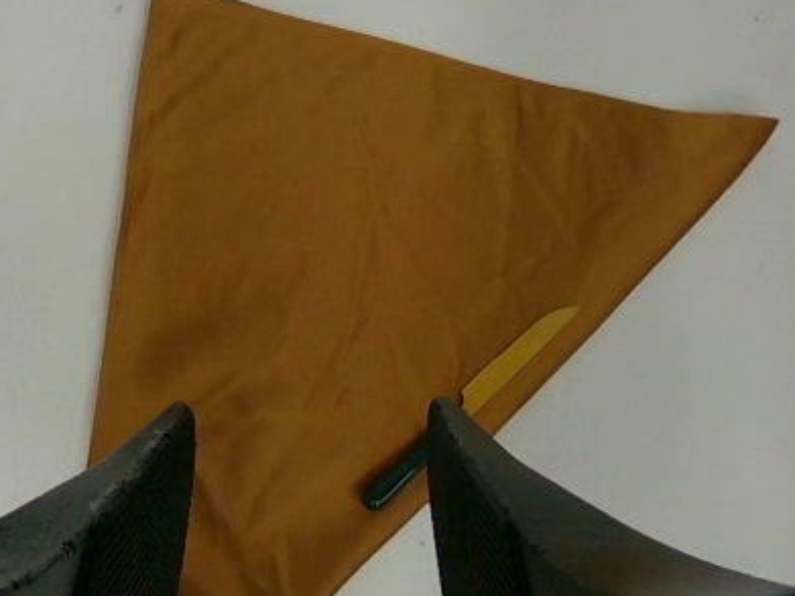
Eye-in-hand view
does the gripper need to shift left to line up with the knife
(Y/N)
N
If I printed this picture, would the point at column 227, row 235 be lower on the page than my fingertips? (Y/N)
N.
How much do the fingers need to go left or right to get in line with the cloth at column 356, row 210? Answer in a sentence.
I'd say 3 cm to the right.
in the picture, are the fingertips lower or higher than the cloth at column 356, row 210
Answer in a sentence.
In the picture, the fingertips appear lower than the cloth at column 356, row 210.
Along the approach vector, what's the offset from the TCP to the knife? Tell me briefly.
Approx. 21 cm.
